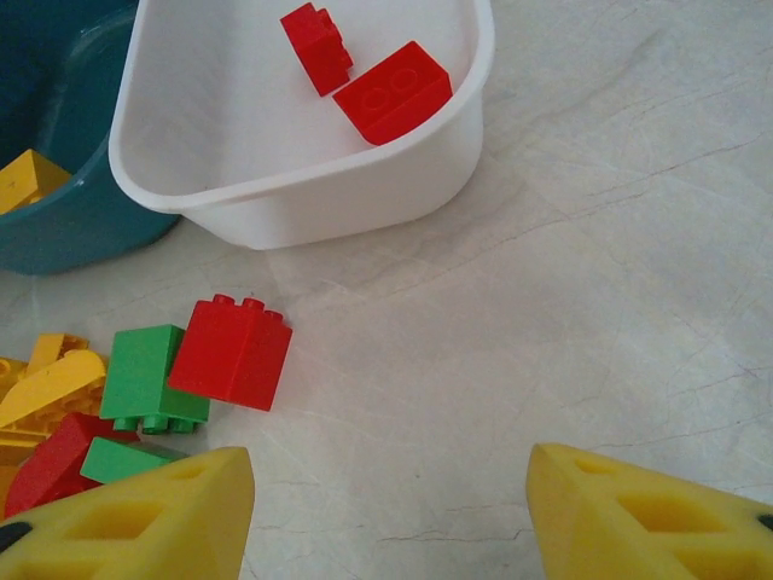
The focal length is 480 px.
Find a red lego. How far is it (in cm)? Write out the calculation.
Location: (231, 352)
Opposite edges: (218, 398), (247, 298)
Span in pixels = √((247 - 218)² + (398 - 298)²) = 104 px
True span ≈ 4.2 cm
Distance from the camera = focal length × true span / span in pixels = 480 × 4.2 / 104 = 19.4 cm
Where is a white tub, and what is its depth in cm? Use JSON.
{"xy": [362, 201], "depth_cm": 18.8}
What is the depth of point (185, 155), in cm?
23.8
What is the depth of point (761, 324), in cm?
16.0
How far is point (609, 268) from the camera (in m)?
0.183
